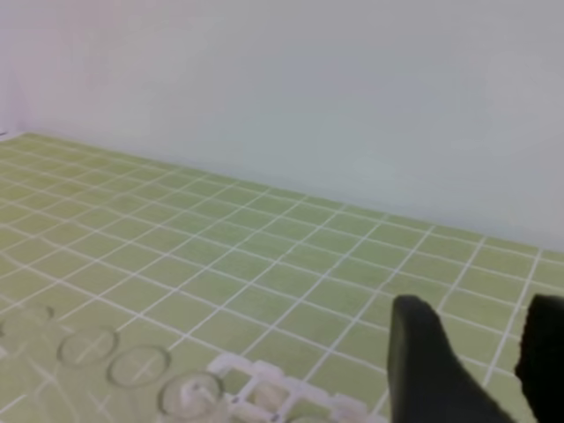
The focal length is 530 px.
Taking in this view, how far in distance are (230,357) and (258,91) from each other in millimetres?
332

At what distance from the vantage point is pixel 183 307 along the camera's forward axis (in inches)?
16.24

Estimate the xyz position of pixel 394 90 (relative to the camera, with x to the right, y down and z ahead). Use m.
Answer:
(0.115, -0.128, 0.507)

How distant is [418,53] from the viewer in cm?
48.1

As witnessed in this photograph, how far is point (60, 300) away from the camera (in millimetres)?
427

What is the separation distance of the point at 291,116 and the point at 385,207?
141 millimetres

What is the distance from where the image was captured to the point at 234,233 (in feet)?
1.72

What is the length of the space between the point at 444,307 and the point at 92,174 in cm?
47.1

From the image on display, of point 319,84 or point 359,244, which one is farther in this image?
point 319,84

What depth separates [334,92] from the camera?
543 mm

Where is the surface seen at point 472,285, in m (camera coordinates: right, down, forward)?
(0.159, 0.047, 0.430)

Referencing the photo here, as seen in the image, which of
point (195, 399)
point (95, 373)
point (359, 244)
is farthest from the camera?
point (359, 244)

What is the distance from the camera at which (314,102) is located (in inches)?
22.03

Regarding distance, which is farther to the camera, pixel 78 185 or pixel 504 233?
pixel 78 185

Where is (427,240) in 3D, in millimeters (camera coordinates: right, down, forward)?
(144, 13, 501)

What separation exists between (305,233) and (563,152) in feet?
0.76

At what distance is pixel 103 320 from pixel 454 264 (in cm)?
28.9

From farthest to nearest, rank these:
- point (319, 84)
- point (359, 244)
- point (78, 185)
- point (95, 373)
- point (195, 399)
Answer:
1. point (78, 185)
2. point (319, 84)
3. point (359, 244)
4. point (95, 373)
5. point (195, 399)

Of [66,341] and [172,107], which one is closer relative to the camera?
[66,341]

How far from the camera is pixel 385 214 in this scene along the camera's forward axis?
1.818 ft

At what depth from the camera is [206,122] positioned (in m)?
0.65

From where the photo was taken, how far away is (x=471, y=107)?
0.47m

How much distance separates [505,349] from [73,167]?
563 millimetres
